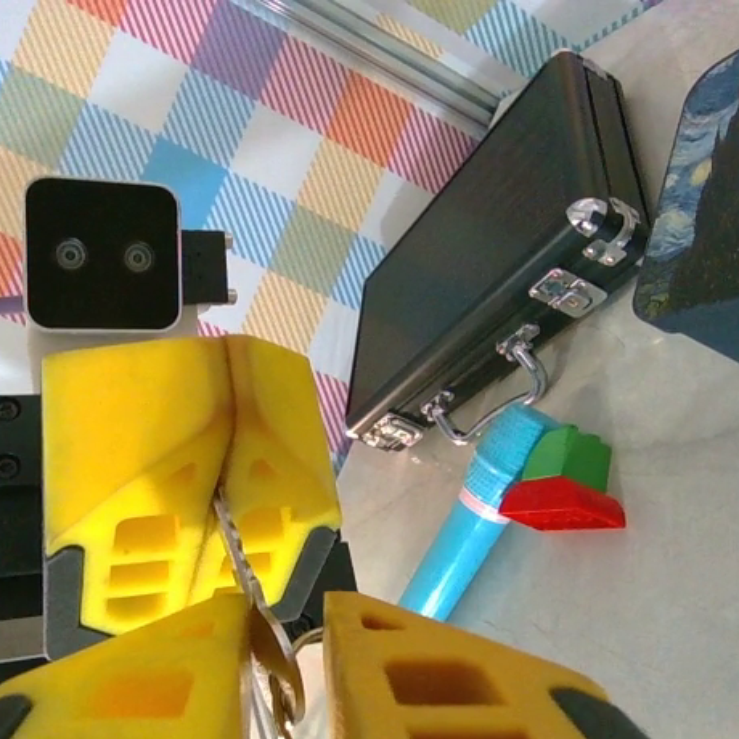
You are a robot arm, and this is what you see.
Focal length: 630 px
(1) If the key located at (240,555) were shoved to the left across the picture, would it head toward the middle or the edge?
Solution: the edge
(2) If the camera fired its flash, would the key located at (240,555) catch more of that light than the turquoise stick located at (465,538)?
Solution: yes
(3) To put a marker next to the turquoise stick located at (465,538) on the side nearest the key located at (240,555), should it go on the right or left of the turquoise stick located at (465,538) in the photo?
Solution: left
